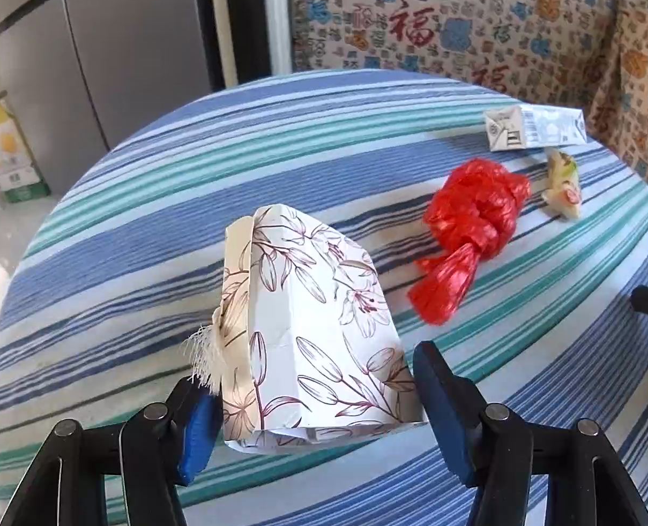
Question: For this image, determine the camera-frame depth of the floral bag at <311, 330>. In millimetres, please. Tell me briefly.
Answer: Somewhere near 96 mm.

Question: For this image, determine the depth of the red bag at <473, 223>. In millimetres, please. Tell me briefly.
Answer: Somewhere near 142 mm.

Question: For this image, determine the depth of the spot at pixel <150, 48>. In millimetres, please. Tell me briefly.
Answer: Somewhere near 647 mm.

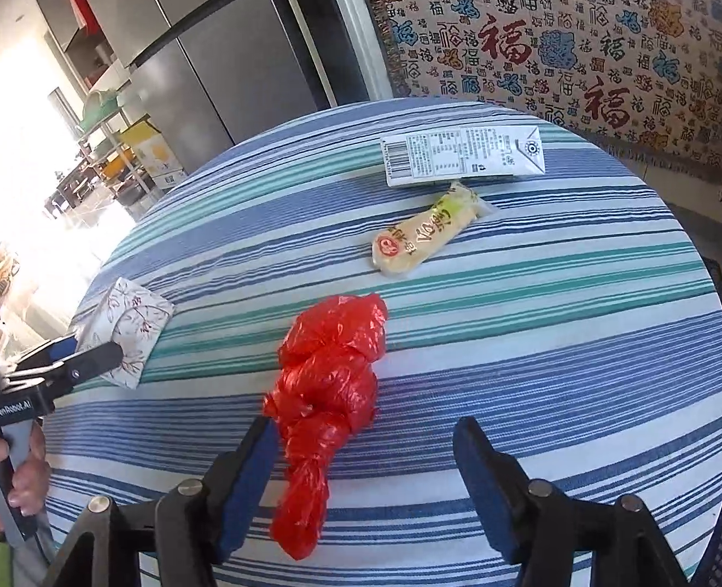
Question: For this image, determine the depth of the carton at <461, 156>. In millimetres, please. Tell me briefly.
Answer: Somewhere near 203 mm.

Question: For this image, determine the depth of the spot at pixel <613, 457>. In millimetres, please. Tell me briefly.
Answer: Somewhere near 115 mm.

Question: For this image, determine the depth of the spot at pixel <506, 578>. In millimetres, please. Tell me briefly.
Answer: Somewhere near 96 mm.

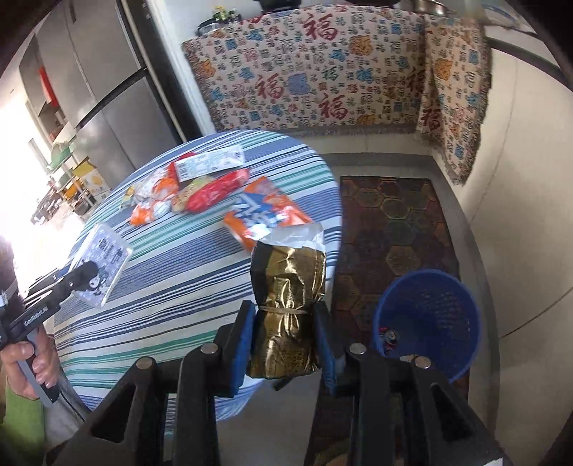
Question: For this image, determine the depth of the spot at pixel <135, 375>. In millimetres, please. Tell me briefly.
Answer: Somewhere near 54 mm.

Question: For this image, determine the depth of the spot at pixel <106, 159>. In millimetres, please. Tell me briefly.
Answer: Somewhere near 983 mm.

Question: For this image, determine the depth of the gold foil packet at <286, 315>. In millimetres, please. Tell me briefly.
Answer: Somewhere near 98 mm.

